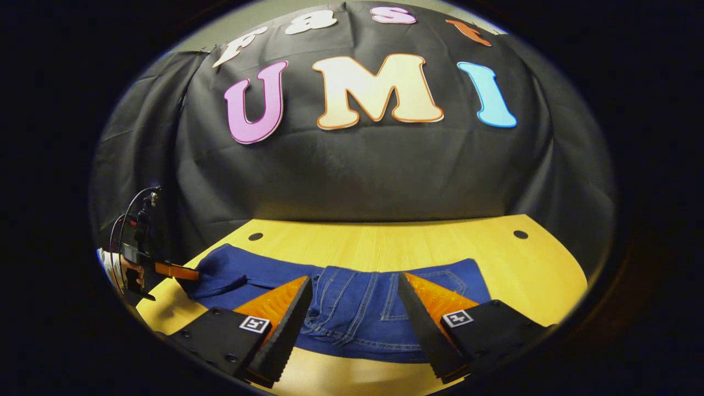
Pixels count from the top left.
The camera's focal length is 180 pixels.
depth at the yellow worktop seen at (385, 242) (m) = 0.46
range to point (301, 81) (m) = 0.41
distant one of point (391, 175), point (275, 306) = point (391, 175)
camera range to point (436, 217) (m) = 0.53
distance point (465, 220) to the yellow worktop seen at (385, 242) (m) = 0.30
